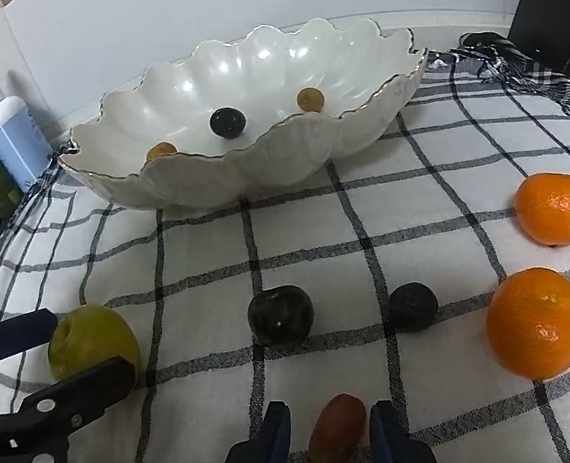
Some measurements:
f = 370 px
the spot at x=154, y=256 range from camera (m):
0.226
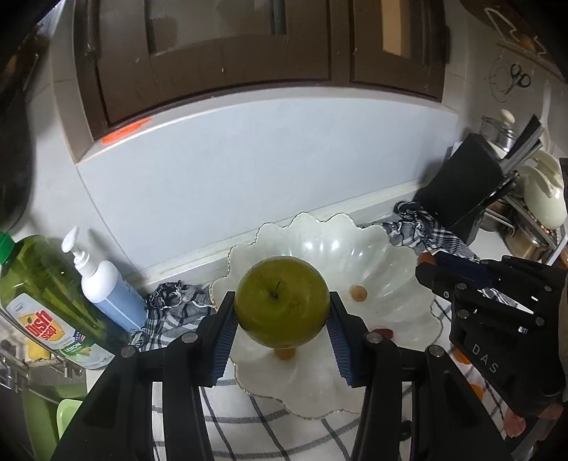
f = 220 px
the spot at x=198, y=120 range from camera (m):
0.196
